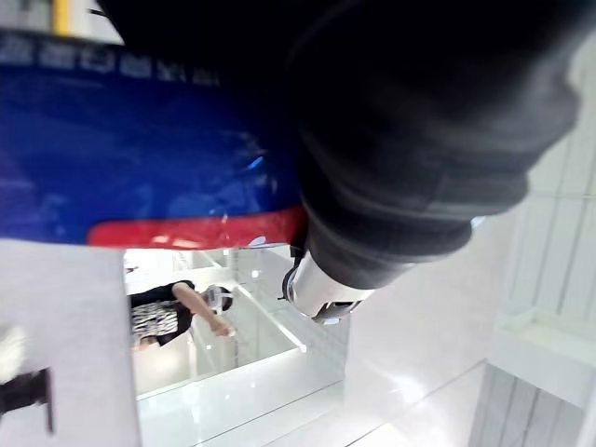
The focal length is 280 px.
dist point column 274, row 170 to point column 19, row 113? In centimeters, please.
I get 10.6 cm.
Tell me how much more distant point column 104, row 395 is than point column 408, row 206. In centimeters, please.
Depth difference is 47.5 cm.
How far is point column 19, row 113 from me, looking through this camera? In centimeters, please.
It's about 11.2 cm away.
